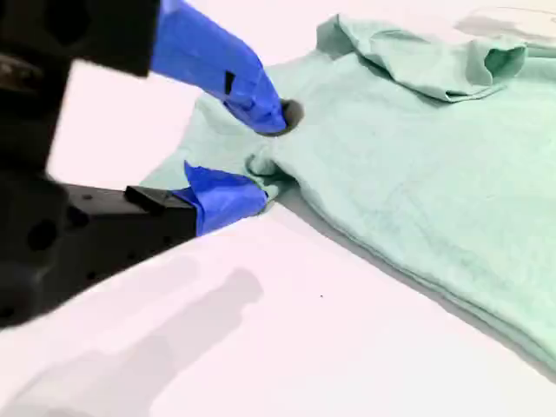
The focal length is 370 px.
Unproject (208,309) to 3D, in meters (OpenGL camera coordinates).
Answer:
(-0.034, -0.046, -0.143)

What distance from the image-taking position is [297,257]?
0.162m

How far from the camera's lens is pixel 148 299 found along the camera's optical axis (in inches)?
5.86

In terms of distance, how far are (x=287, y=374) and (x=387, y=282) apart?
0.054 metres

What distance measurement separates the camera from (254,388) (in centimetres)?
11.8

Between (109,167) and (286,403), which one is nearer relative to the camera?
(286,403)

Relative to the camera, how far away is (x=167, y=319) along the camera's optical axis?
141mm

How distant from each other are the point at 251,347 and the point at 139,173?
0.455ft

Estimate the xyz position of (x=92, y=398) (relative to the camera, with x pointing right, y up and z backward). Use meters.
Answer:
(-0.063, -0.067, -0.119)

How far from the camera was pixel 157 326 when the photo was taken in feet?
0.454

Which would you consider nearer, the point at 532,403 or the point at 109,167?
the point at 532,403

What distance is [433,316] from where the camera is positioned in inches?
5.30

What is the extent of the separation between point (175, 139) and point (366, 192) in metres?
0.140

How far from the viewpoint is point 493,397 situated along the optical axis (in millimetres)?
112

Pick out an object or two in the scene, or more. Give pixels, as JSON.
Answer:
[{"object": "unfolded sleeve", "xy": [230, 142]}]

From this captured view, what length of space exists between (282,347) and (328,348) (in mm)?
16

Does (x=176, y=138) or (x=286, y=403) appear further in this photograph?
(x=176, y=138)

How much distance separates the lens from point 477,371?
119 millimetres
